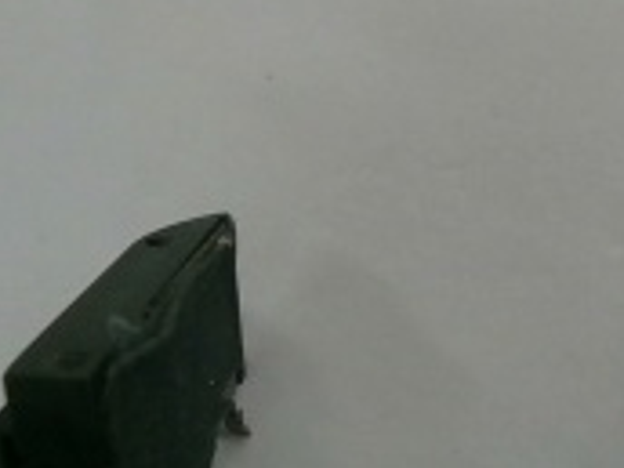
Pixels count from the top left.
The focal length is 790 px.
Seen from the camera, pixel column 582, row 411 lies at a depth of 12.3 centimeters.
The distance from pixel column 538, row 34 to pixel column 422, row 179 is 3.7 centimeters.
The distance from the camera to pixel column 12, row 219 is 15.0 centimeters.
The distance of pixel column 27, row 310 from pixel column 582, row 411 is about 9.5 centimeters.
